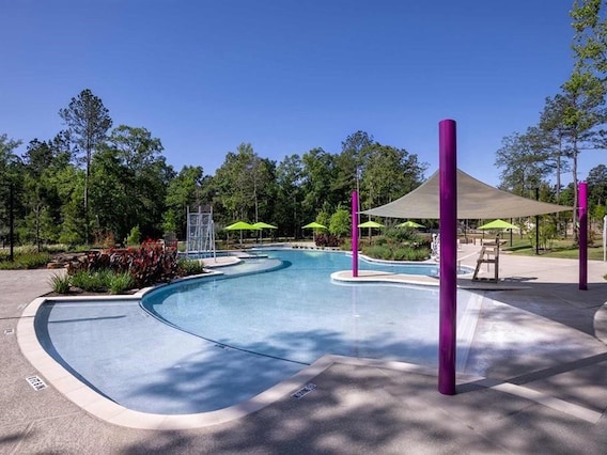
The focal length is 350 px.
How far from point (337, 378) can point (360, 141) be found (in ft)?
120

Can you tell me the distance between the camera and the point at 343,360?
382cm

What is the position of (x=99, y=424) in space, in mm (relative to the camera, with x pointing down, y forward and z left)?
(1460, 2599, 1507)

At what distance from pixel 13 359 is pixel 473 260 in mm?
16234

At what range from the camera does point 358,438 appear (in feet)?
7.69

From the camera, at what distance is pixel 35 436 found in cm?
245

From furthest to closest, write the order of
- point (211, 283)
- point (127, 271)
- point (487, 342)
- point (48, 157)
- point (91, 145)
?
point (48, 157) → point (91, 145) → point (211, 283) → point (127, 271) → point (487, 342)

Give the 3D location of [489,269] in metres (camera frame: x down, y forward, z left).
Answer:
(1.50, 12.67, -6.64)

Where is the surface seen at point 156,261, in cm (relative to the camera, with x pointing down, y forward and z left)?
(96, 1004, 420)

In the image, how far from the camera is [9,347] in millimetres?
4351

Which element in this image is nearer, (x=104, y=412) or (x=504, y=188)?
(x=104, y=412)

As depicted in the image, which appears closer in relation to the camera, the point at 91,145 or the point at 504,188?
the point at 91,145

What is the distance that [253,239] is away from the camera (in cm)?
3354

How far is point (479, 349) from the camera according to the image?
4.65 meters

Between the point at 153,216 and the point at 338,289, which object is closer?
the point at 338,289

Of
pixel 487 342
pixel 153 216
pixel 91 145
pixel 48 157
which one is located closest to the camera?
pixel 487 342

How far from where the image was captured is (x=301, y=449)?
7.30 feet

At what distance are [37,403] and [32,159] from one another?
46469 millimetres

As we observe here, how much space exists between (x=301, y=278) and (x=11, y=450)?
10.1 meters

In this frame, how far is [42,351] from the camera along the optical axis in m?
4.16

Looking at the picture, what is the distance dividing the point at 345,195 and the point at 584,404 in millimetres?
37183

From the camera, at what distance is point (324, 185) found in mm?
39312

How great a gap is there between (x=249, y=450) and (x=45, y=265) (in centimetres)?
1463
